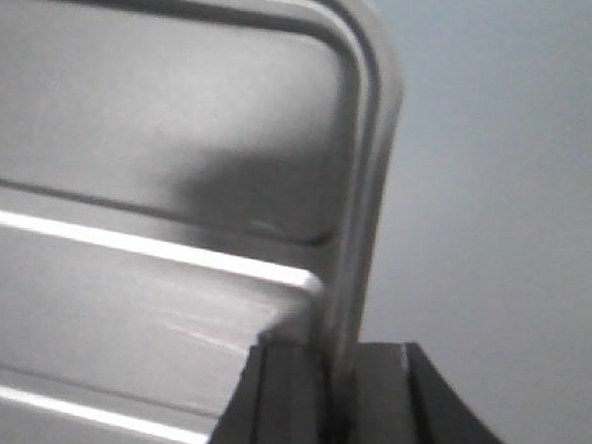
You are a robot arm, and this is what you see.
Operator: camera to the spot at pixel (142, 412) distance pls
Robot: 15.0 cm
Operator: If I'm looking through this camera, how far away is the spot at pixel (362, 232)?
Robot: 11.4 cm
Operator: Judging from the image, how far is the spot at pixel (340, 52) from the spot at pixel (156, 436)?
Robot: 9.8 cm
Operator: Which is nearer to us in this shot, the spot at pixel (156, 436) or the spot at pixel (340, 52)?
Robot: the spot at pixel (340, 52)
